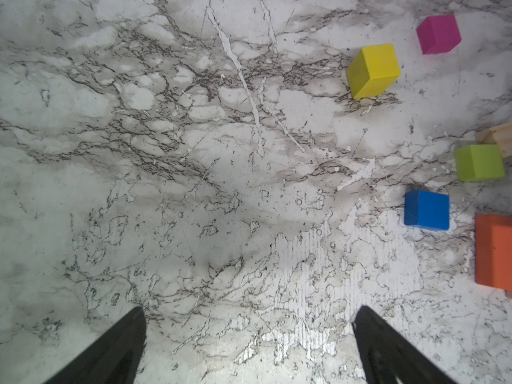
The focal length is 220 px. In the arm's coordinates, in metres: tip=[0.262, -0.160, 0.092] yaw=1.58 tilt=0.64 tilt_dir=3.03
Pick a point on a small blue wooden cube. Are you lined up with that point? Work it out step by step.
Small blue wooden cube: at (426, 205)
Spot straight below the gripper: (237, 280)
Offset right in the image ≈ 0.165 m
Offset up in the image ≈ 0.058 m
Image right, in the arm's axes = (cos(yaw), sin(yaw)) = (cos(1.58), sin(1.58)) = (-0.009, 1.000)
Image up, in the arm's axes = (-sin(yaw), cos(yaw)) = (-1.000, -0.009)
Move = offset right * image right + offset up * image up = 0.165 * (-0.009, 1.000) + 0.058 * (-1.000, -0.009) = (-0.059, 0.164) m
Target = tip + move = (0.262, -0.160) + (-0.059, 0.164) = (0.203, 0.004) m
Length of the move = sqrt((-0.059)^2 + 0.164^2) = 0.174 m
Lined up (within 0.02 m)? 0.174 >= 0.02, so no
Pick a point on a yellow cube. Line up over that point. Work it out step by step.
Yellow cube: at (373, 72)
Spot straight below the gripper: (237, 280)
Offset right in the image ≈ 0.117 m
Offset up in the image ≈ 0.166 m
Image right, in the arm's axes = (cos(yaw), sin(yaw)) = (cos(1.58), sin(1.58)) = (-0.009, 1.000)
Image up, in the arm's axes = (-sin(yaw), cos(yaw)) = (-1.000, -0.009)
Move = offset right * image right + offset up * image up = 0.117 * (-0.009, 1.000) + 0.166 * (-1.000, -0.009) = (-0.167, 0.116) m
Target = tip + move = (0.262, -0.160) + (-0.167, 0.116) = (0.095, -0.044) m
Length of the move = sqrt((-0.167)^2 + 0.116^2) = 0.203 m
Lined up to begin with (within 0.02 m)? 0.203 >= 0.02, so no
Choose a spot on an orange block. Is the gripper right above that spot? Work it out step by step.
Orange block: at (499, 236)
Spot straight below the gripper: (237, 280)
Offset right in the image ≈ 0.230 m
Offset up in the image ≈ 0.033 m
Image right, in the arm's axes = (cos(yaw), sin(yaw)) = (cos(1.58), sin(1.58)) = (-0.009, 1.000)
Image up, in the arm's axes = (-sin(yaw), cos(yaw)) = (-1.000, -0.009)
Move = offset right * image right + offset up * image up = 0.230 * (-0.009, 1.000) + 0.033 * (-1.000, -0.009) = (-0.035, 0.230) m
Target = tip + move = (0.262, -0.160) + (-0.035, 0.230) = (0.227, 0.070) m
Length of the move = sqrt((-0.035)^2 + 0.230^2) = 0.233 m
Lined up (within 0.02 m)? 0.233 >= 0.02, so no
